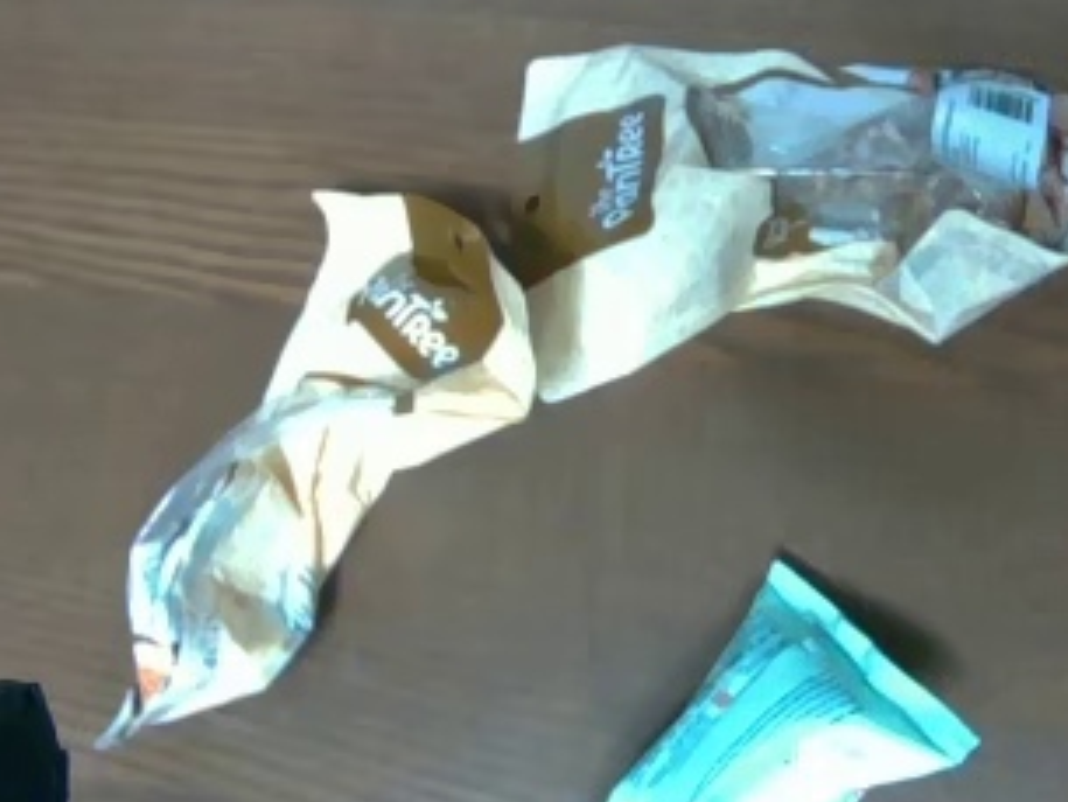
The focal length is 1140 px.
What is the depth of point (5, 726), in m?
0.091
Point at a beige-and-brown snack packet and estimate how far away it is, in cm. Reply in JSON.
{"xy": [404, 365], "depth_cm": 39.0}
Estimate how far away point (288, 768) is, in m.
0.397
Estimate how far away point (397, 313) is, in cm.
39.7
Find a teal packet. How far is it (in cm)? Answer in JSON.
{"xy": [810, 726], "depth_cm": 33.7}
